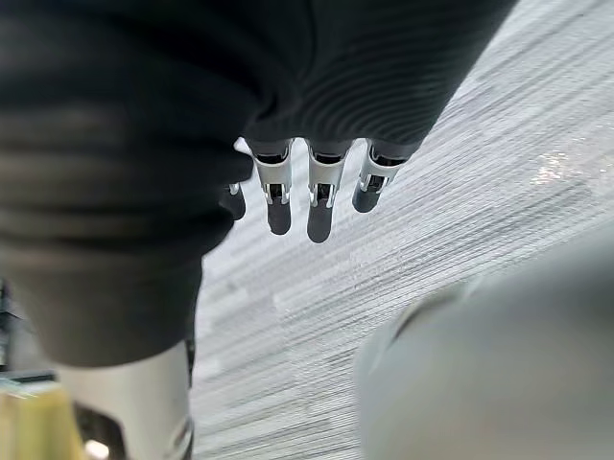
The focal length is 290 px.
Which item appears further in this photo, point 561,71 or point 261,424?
point 261,424

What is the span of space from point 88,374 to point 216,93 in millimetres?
53

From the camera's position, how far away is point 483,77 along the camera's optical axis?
518 mm

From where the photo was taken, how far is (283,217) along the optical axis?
17.1cm

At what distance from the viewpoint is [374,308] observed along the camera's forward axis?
548 mm

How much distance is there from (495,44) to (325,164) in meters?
0.606

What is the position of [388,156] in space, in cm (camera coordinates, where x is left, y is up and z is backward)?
(-3.7, 3.4, -11.9)

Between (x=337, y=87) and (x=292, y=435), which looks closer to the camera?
(x=337, y=87)

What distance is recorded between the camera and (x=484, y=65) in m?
0.520

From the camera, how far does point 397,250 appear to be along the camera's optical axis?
0.543 meters

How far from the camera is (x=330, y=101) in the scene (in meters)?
0.062

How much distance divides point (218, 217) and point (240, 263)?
698mm

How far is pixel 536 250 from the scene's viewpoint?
438mm

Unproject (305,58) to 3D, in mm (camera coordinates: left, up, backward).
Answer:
(-1, 29, -47)

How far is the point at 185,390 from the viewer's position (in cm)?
6.6

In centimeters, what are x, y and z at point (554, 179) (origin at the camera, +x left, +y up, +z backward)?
(-39.4, 9.4, -44.1)

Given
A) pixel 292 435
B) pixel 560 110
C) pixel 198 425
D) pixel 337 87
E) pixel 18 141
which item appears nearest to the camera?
pixel 18 141

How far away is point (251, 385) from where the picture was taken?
0.659m

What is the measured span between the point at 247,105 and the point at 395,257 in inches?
21.01

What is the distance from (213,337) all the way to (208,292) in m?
0.118

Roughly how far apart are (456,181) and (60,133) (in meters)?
0.575

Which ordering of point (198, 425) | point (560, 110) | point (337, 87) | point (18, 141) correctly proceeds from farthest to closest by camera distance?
point (198, 425), point (560, 110), point (337, 87), point (18, 141)
